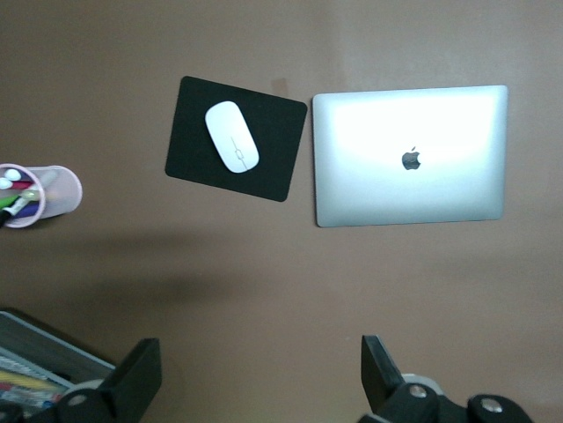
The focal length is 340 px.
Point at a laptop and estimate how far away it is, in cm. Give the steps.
Pixel: (405, 156)
Endpoints: (314, 161), (504, 152)
Apparent size = √((504 - 314)² + (161 - 152)²) = 190 px
True size ≈ 30.2 cm
Distance = focal length × true size / apparent size = 340 × 30.2 / 190 = 54.0 cm
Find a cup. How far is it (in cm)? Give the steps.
Pixel: (62, 196)
Endpoints: (41, 166), (41, 218)
Apparent size = 218 - 166 = 52 px
True size ≈ 7.9 cm
Distance = focal length × true size / apparent size = 340 × 7.9 / 52 = 51.7 cm
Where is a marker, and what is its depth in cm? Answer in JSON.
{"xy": [9, 211], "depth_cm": 46.6}
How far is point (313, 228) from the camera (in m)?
0.567
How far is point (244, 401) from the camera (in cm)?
61.4
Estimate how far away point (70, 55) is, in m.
0.533
